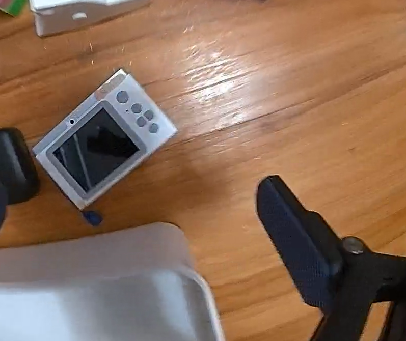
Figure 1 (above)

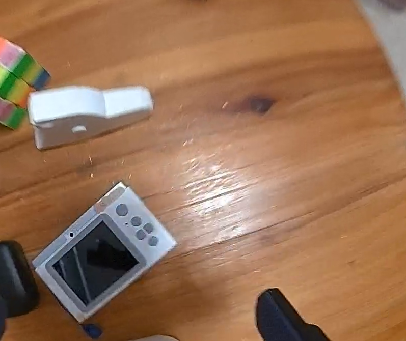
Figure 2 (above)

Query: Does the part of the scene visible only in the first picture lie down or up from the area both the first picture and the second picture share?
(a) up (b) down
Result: (b) down
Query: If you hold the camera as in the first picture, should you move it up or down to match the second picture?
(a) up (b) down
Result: (a) up
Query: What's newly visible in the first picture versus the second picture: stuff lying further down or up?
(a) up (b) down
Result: (b) down
